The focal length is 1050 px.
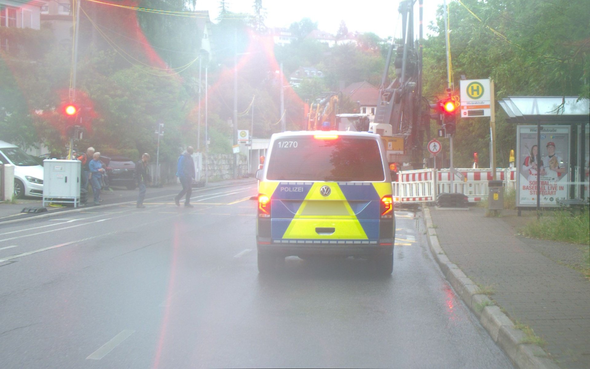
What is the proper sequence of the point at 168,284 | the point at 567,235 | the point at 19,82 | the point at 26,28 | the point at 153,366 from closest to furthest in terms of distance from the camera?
1. the point at 153,366
2. the point at 168,284
3. the point at 567,235
4. the point at 19,82
5. the point at 26,28

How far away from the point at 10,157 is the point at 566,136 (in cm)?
1792

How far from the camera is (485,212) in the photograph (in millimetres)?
27390

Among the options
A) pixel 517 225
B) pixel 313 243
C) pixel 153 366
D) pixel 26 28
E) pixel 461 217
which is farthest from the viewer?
pixel 26 28

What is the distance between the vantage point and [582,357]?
7290mm

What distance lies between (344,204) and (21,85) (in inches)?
1019

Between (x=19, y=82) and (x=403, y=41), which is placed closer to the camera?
(x=19, y=82)

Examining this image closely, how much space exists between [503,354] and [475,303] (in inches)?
118

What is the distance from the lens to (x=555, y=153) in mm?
25579

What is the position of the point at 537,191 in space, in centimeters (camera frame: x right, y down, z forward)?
(597, 25, 2567)

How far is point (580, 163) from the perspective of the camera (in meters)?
25.5

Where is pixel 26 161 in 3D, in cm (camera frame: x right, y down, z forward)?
(-859, -62, 3394)

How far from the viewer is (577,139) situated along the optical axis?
25488mm

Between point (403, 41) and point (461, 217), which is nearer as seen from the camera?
point (461, 217)

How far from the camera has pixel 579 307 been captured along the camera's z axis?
32.0 feet

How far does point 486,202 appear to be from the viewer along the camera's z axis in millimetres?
30459

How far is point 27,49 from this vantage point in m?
46.3

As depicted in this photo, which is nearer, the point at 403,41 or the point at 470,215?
the point at 470,215

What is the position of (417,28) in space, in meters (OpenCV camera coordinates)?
(7.61, -9.27, 64.47)

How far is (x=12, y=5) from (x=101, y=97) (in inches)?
646

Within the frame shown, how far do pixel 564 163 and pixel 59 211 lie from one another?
12.6 m

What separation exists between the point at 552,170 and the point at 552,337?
1795cm

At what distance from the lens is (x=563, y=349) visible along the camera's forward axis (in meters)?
7.70
